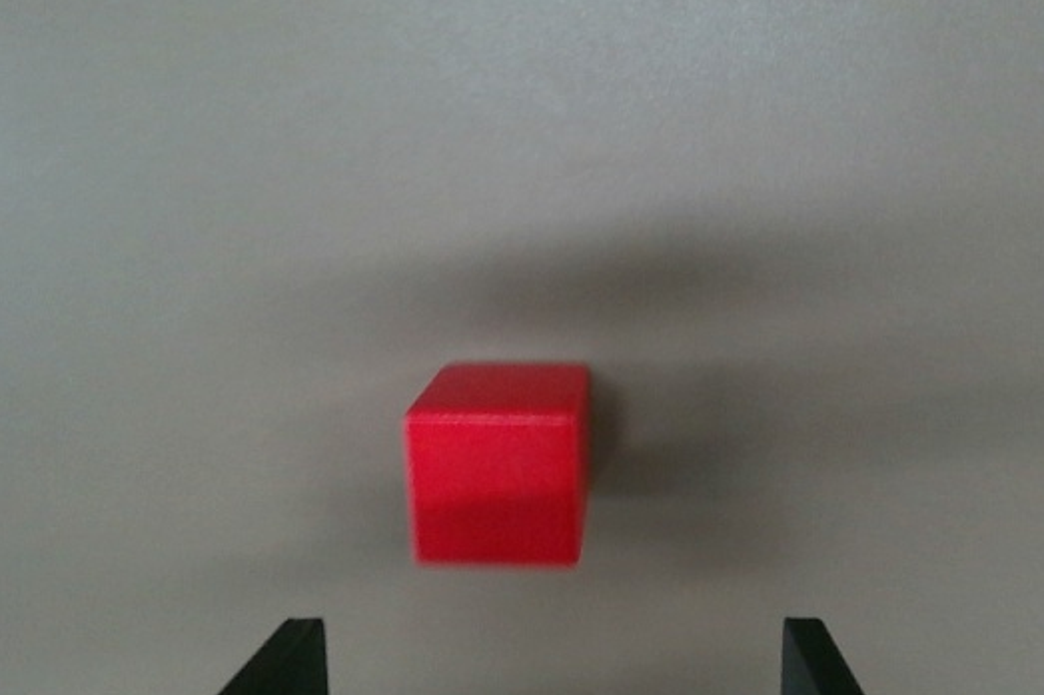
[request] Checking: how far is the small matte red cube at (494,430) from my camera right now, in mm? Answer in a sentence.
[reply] Relative to the camera, the small matte red cube at (494,430) sits at a depth of 201 millimetres.
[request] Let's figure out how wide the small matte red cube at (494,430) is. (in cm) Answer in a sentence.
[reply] In reality, the small matte red cube at (494,430) is 4.7 centimetres wide.
